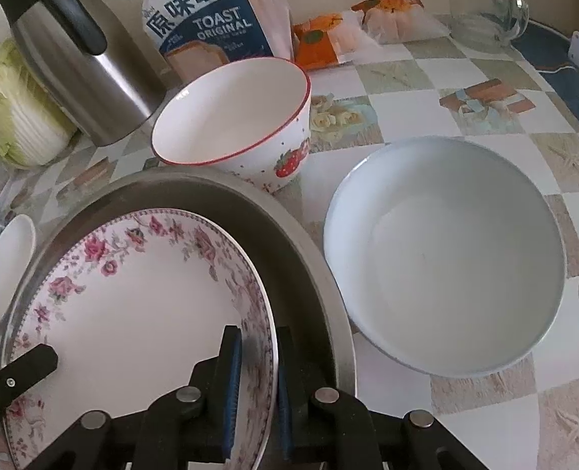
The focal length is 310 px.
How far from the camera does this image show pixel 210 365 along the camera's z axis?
92 mm

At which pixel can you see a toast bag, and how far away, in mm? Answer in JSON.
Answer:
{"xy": [202, 19], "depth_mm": 228}

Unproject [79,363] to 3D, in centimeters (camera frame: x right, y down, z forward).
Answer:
(-12.9, 8.0, 14.7)

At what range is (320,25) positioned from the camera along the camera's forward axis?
268 millimetres

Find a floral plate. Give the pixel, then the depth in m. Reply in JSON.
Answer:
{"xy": [146, 301], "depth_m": 0.159}

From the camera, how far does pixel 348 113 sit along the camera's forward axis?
24.4 centimetres

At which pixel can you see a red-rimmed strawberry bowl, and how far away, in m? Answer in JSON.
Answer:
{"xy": [232, 120], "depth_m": 0.243}

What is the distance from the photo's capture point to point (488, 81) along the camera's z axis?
9.10 inches

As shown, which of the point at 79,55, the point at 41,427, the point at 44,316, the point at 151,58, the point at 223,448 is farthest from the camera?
the point at 151,58

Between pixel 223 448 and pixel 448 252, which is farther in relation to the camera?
pixel 448 252

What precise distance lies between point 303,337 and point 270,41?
0.869 feet

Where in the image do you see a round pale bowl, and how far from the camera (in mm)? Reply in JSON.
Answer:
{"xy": [444, 251], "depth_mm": 147}

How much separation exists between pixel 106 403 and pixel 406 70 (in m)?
0.363

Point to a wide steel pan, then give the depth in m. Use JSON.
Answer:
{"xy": [298, 241], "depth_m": 0.126}

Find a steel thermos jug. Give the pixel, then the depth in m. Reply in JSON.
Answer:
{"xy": [71, 60], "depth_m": 0.237}

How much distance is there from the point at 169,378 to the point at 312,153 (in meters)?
0.182

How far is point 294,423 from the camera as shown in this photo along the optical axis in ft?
0.222

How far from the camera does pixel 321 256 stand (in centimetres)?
12.0

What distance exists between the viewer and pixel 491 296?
12.7cm

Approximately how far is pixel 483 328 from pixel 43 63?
0.449m

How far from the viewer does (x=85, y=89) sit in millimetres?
269

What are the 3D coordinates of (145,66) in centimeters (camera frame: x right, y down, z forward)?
(-17.2, -21.6, 31.5)

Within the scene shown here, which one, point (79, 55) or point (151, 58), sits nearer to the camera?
point (79, 55)
